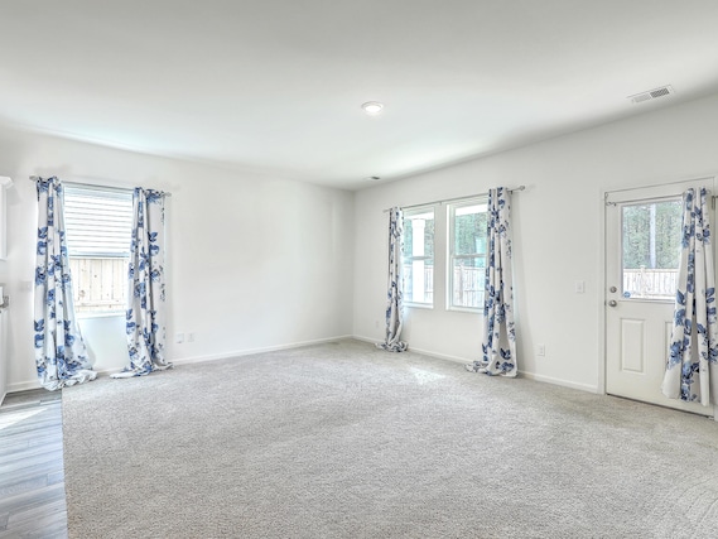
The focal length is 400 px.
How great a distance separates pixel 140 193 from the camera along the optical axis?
4803 millimetres

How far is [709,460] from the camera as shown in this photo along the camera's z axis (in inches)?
97.4

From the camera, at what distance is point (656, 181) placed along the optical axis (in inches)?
136

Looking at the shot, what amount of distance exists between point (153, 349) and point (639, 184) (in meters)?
5.53

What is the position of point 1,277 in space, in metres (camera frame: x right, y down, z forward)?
(-3.63, 0.08, 4.15)

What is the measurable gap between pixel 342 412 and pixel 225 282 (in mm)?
2926

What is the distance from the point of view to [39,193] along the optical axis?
4.24m

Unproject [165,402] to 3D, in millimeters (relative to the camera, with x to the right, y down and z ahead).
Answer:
(-1783, 1228, 3728)

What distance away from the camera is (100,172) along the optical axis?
466 cm

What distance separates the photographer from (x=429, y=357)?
5.48 m

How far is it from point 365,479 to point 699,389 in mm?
2885

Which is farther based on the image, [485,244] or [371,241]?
[371,241]

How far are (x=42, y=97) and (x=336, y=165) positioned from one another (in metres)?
3.05

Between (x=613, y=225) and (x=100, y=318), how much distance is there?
5614mm

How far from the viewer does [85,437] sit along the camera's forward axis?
296cm

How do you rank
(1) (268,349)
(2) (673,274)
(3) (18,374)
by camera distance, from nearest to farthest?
(2) (673,274)
(3) (18,374)
(1) (268,349)

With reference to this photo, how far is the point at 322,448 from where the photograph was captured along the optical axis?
2.73m

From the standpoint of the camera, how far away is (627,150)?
364 centimetres

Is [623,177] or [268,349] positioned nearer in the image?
[623,177]

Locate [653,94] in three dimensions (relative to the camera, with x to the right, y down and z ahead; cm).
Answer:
(237, -141, 311)

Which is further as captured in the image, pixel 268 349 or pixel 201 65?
pixel 268 349

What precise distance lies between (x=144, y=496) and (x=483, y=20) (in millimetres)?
3230

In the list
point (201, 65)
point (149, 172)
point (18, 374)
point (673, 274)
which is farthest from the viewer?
point (149, 172)
